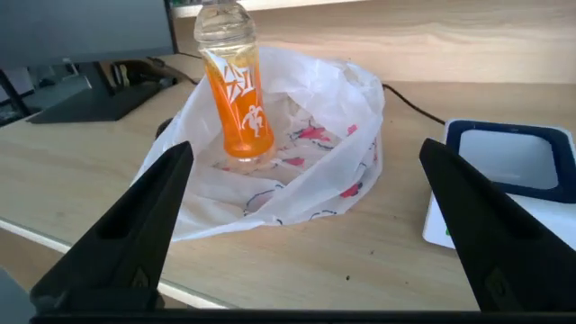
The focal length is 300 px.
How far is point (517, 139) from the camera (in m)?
0.27
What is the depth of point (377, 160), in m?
0.34
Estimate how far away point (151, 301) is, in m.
0.06
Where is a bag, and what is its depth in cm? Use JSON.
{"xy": [322, 94], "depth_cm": 46.9}
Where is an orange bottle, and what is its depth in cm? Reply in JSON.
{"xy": [225, 31], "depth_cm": 31.0}
